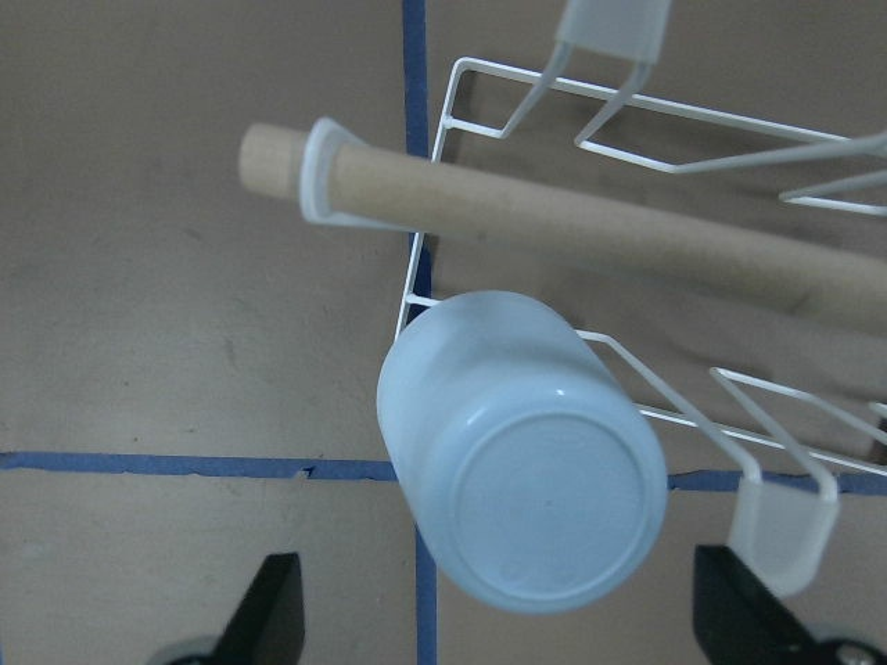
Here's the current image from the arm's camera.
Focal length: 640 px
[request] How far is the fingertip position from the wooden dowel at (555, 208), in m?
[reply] Estimated at 0.093 meters.
